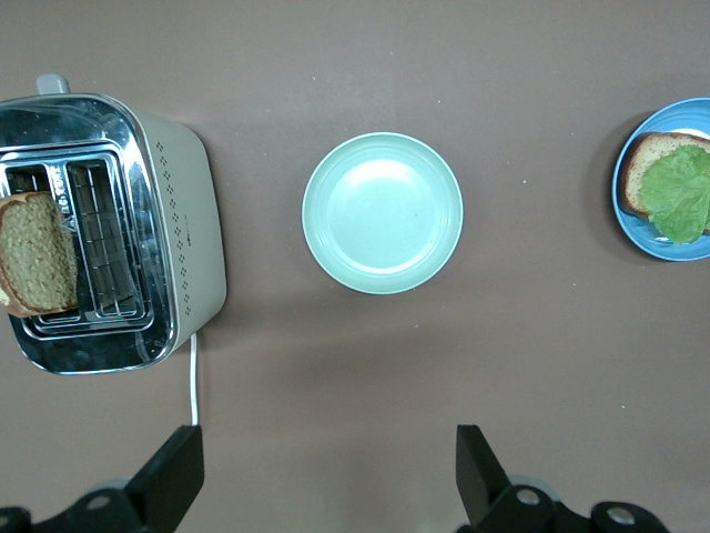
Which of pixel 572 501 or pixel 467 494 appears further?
pixel 572 501

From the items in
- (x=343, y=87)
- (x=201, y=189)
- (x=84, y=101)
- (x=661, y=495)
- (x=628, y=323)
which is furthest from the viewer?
(x=661, y=495)

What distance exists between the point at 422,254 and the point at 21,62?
1.789ft

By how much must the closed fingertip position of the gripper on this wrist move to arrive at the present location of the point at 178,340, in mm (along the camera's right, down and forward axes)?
(-163, 4, 247)

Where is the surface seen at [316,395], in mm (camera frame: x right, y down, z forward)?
(-59, 175, 603)

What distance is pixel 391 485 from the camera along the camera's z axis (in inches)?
24.80

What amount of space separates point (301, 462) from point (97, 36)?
0.617 metres

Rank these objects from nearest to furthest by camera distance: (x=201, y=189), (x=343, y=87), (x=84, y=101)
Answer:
1. (x=84, y=101)
2. (x=201, y=189)
3. (x=343, y=87)

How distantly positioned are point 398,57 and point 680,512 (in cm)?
76.9

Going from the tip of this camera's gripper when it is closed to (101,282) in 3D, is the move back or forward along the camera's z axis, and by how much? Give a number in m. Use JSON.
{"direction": "forward", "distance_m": 0.225}

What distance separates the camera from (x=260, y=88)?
528 millimetres

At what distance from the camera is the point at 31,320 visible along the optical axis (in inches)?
15.25

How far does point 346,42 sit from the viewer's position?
51.9 centimetres

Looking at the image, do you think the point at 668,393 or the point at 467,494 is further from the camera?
the point at 668,393

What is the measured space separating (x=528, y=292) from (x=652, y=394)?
242 mm

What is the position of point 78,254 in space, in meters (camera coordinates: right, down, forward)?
(-0.251, -0.015, 0.381)

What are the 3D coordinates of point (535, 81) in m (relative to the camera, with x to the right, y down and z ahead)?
(0.220, -0.235, 0.530)

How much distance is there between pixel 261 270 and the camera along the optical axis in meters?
0.569

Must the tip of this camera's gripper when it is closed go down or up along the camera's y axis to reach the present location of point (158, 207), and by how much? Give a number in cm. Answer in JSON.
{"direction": "up", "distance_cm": 11.9}

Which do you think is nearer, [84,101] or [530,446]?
[84,101]

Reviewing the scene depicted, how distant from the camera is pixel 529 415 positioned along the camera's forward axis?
611 mm

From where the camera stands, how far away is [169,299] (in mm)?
394

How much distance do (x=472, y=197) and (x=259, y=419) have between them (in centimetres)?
42.3

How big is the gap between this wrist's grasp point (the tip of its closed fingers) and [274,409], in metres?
0.474

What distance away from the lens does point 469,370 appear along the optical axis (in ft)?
1.962

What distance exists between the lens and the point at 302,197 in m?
0.553

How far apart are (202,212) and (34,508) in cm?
53.1
